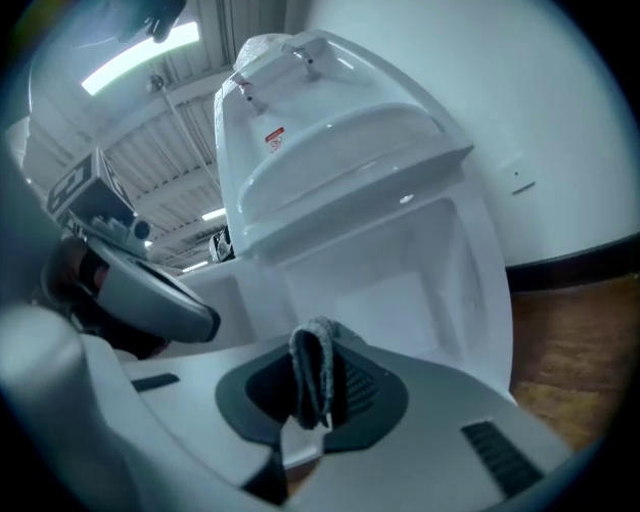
what's the real distance the folded grey cloth at (311, 368) to the spot at (315, 221)
Measure in millimeters. Tell me briefly.
132 mm

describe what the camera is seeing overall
A fisheye view of a glossy white molded fixture that looks like a sink or tub, standing by a plain wall with a brown floor to the right. A grey cloth is at the gripper in the foreground, and another robotic-looking device is on the left. Overhead there's a white ribbed ceiling with bright strip lights.

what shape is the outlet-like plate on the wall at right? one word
Rectangular

nearer the camera? the folded grey cloth at (311, 368) or the spot at (226, 269)
Answer in a sentence.
I'd say the folded grey cloth at (311, 368).

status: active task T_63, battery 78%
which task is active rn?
Task T_63

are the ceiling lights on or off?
The ceiling lights are on.

i need the depth for the spot at (304, 379)
Measure in millimeters. Tell me briefly.
About 85 mm from the camera.

